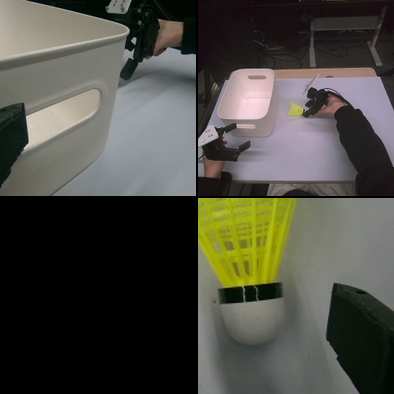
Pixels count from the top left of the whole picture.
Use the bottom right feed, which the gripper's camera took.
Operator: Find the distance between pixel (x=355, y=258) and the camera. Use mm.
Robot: 139 mm or so.
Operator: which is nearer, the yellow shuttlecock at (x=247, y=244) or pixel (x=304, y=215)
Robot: The yellow shuttlecock at (x=247, y=244) is in front.
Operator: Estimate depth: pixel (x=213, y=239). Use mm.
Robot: About 99 mm from the camera.
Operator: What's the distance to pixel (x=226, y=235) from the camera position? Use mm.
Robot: Roughly 97 mm from the viewpoint.
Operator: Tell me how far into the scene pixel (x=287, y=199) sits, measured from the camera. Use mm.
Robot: 100 mm or so.
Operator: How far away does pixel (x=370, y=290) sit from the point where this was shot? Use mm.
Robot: Depth: 136 mm.
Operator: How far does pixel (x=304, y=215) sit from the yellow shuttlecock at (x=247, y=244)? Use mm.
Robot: About 52 mm, straight-line.
